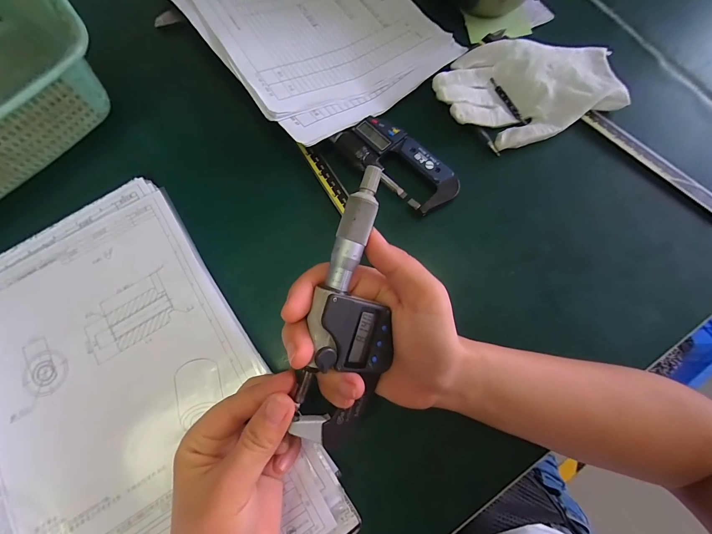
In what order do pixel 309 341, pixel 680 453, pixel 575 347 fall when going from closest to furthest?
pixel 309 341 → pixel 680 453 → pixel 575 347

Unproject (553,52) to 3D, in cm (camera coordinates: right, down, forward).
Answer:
(19.1, -20.8, 30.4)

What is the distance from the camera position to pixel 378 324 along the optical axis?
18.5 centimetres

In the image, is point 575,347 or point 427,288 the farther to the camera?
point 575,347

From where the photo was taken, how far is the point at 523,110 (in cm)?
30.6

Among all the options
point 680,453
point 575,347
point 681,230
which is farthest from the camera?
point 681,230

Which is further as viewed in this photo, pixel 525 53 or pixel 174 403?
pixel 525 53

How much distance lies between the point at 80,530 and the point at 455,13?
55.3 centimetres

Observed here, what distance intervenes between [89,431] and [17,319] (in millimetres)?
111

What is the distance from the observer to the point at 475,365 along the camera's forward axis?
0.19m

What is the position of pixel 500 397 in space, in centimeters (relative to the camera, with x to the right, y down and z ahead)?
(8.8, 7.9, 19.1)

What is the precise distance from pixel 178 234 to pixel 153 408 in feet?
0.45

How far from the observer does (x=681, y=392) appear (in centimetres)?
20.5

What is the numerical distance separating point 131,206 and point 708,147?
524mm

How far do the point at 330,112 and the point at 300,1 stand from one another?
0.508 ft

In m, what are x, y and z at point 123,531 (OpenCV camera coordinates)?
(-0.158, 0.180, 0.213)

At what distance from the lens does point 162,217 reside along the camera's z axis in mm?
271

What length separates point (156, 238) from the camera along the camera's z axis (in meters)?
0.27

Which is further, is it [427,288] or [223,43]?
[223,43]

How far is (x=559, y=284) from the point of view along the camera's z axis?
27.1cm

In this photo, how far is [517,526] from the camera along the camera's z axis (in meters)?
0.30

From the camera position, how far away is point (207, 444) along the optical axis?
0.18 meters

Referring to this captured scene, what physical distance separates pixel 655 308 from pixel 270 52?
1.363 feet
